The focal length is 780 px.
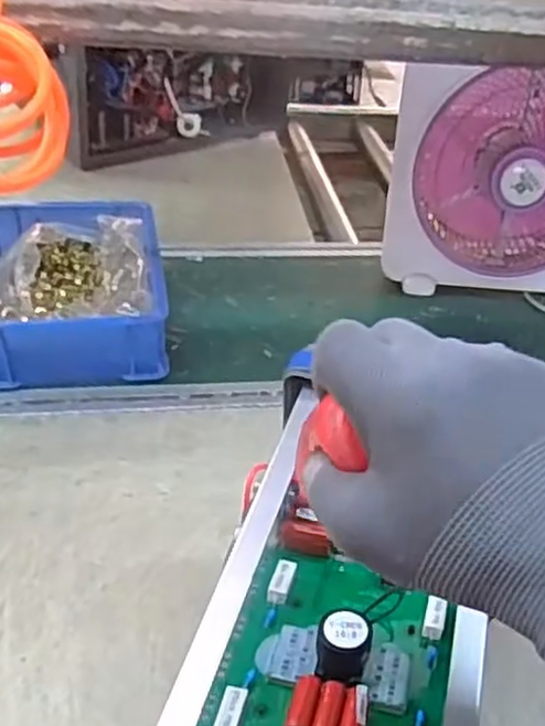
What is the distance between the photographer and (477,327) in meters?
1.049

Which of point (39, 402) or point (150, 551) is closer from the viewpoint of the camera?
point (150, 551)

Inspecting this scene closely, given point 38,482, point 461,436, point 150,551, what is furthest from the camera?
point 38,482

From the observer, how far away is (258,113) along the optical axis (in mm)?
1606

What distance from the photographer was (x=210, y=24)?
2.268 feet

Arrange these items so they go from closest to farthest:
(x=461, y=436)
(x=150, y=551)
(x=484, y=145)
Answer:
(x=461, y=436), (x=150, y=551), (x=484, y=145)

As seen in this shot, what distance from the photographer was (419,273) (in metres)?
1.087

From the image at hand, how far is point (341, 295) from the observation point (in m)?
1.078

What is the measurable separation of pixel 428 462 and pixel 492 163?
33.51 inches

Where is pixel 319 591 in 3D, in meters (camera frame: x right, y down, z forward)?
(0.025, 0.122, 0.403)

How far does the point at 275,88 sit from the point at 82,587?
4.025 feet

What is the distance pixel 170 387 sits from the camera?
91.0cm

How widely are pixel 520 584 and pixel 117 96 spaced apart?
51.48 inches

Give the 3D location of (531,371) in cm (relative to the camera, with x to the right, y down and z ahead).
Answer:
(9.1, 0.3, 26.8)

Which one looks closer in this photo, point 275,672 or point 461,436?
point 461,436

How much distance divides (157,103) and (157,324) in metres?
0.710

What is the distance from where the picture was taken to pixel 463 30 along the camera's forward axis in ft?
2.330

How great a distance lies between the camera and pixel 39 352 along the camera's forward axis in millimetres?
856

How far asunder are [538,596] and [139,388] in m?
0.712

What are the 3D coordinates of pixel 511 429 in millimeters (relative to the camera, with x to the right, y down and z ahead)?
(80, 23, 254)

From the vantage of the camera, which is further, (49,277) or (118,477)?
(49,277)

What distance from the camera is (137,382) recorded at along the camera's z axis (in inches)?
34.81

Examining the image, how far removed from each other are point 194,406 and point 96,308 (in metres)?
0.167
